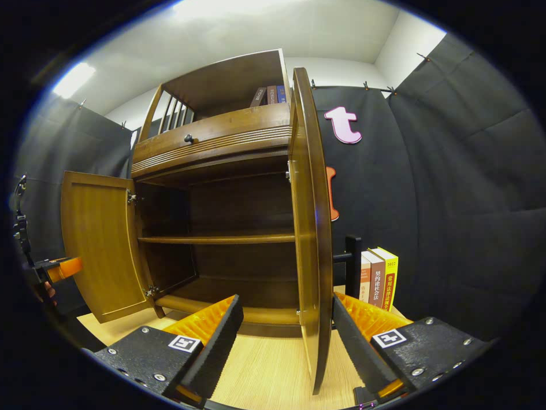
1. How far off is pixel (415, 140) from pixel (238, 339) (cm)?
135.7 centimetres
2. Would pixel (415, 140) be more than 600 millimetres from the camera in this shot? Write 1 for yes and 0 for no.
1
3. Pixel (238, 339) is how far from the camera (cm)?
42.1 centimetres
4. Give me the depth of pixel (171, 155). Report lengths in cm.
49.0 centimetres
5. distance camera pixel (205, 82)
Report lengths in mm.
665 millimetres
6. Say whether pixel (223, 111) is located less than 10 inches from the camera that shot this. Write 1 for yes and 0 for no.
0
